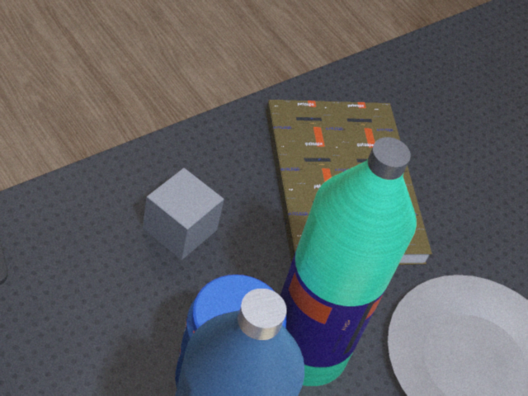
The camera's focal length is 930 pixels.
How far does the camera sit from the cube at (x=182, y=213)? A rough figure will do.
0.96 m.
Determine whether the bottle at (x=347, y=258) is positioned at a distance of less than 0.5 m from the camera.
Nope.
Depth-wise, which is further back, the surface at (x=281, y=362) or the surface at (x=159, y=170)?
The surface at (x=159, y=170).
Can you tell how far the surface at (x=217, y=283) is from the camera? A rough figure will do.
0.83 m.
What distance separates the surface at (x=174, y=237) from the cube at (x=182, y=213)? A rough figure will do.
0.03 m.
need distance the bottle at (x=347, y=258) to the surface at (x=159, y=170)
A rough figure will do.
0.37 m.
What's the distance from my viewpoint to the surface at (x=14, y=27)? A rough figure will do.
2.22 m.
